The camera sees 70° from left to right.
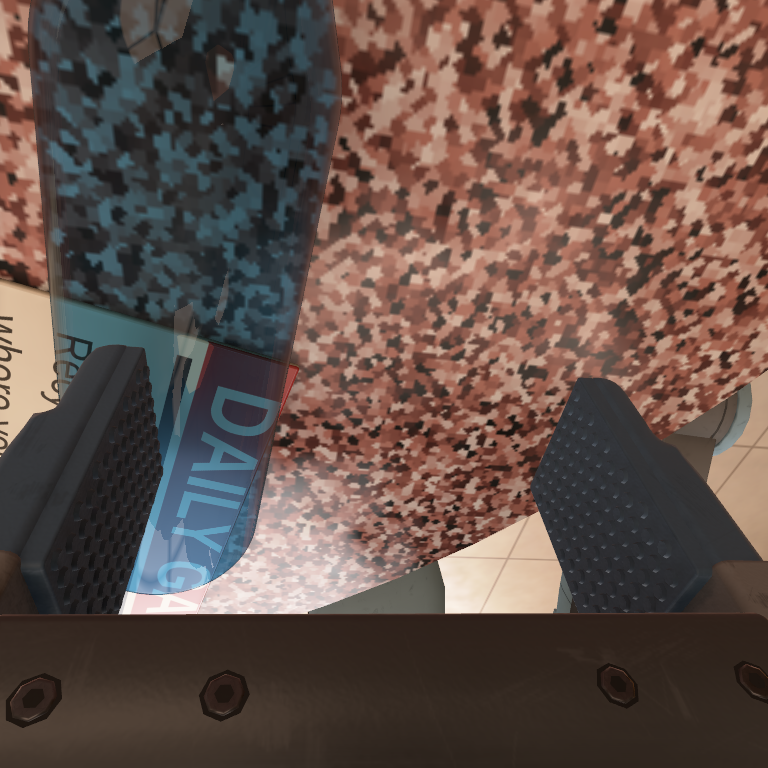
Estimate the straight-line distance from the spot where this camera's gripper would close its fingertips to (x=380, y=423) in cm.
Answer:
10.9

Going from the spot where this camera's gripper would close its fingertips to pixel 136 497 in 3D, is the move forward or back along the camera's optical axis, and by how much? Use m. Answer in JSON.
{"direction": "back", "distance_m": 0.019}

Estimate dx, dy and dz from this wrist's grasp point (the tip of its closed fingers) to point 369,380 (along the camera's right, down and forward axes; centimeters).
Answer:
(-0.1, -1.1, 9.4)

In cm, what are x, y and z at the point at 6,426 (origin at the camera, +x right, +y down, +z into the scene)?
(-15.2, 1.7, 22.0)

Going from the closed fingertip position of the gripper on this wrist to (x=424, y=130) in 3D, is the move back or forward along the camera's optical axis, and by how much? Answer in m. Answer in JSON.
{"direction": "forward", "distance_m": 0.037}

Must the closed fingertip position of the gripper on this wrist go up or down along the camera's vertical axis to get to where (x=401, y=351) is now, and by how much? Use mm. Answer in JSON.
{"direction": "up", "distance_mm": 23}

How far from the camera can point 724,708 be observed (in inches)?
2.44

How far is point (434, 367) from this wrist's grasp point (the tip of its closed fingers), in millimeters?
98

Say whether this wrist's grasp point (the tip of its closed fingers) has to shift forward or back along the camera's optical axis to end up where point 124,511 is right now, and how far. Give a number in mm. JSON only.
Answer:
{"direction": "back", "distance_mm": 26}

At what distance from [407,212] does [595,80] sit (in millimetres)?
67

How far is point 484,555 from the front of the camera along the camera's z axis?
1589 millimetres

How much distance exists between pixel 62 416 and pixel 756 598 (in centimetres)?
11.3

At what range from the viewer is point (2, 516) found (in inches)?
2.96

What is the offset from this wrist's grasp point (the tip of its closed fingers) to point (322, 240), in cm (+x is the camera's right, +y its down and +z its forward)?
(-1.6, -5.9, 5.6)

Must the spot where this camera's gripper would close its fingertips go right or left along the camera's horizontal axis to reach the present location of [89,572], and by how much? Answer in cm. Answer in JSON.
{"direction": "left", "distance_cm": 4.3}

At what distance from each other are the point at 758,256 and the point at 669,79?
0.263 ft

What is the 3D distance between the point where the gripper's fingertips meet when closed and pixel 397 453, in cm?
12.4

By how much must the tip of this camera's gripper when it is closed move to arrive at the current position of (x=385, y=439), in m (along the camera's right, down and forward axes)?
(0.005, 0.015, 0.115)

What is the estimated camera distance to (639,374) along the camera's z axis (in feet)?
0.771

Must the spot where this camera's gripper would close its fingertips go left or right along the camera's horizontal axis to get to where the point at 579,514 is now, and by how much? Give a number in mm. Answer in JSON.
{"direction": "right", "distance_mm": 48}
